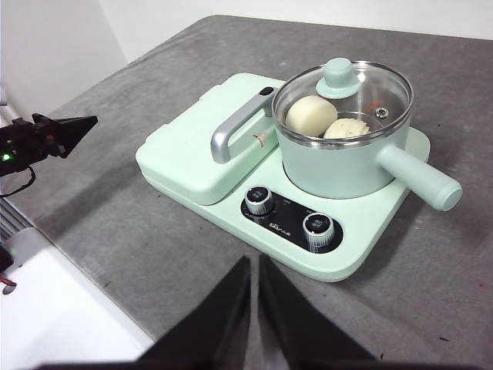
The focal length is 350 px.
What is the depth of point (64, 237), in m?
0.537
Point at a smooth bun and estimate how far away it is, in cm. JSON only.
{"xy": [310, 115], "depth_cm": 43.0}
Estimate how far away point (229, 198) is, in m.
0.448
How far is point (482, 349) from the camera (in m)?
0.323
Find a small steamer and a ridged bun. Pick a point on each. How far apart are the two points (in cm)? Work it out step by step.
Small steamer: pixel (347, 166), depth ≈ 37.1 cm
Ridged bun: pixel (348, 128), depth ≈ 39.9 cm
Difference in the image plane ≈ 4.6 cm
Depth difference = 39.9 - 37.1 = 2.8 cm
Total distance = √(difference in the image plane² + depth difference²) = √(4.6² + 2.8²) = 5.4 cm
